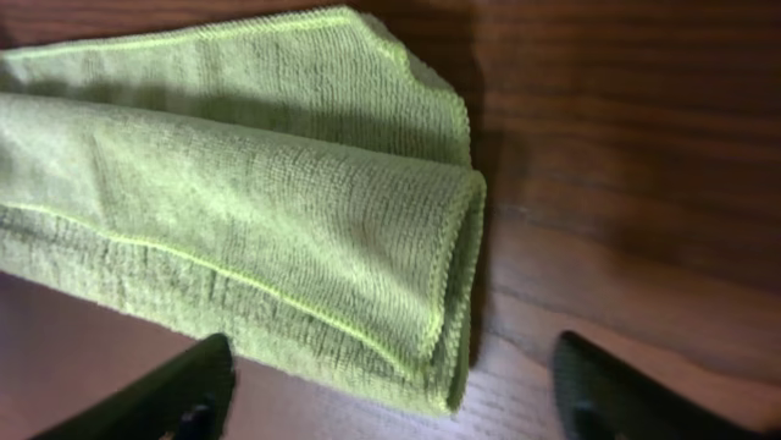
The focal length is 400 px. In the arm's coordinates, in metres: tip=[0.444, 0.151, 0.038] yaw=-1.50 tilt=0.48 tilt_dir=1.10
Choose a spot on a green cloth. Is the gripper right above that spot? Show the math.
Green cloth: pixel (242, 187)
Where the gripper would land: (421, 321)
Offset right in the picture ≈ -0.064 m
Offset up in the picture ≈ 0.037 m
Picture right, in the arm's axes = (cos(yaw), sin(yaw)) = (cos(-1.50), sin(-1.50)) = (0.071, -0.997)
Picture up, in the arm's axes = (-sin(yaw), cos(yaw)) = (0.997, 0.071)
Move = offset right × picture right + offset up × picture up = -0.064 × (0.071, -0.997) + 0.037 × (0.997, 0.071) = (0.032, 0.066) m
Goal = tip + move = (0.444, 0.151) + (0.032, 0.066) = (0.476, 0.217) m
Length of the move = √(0.032² + 0.066²) = 0.073 m
Lined up (within 0.02 m)? 0.073 ≥ 0.02, so no
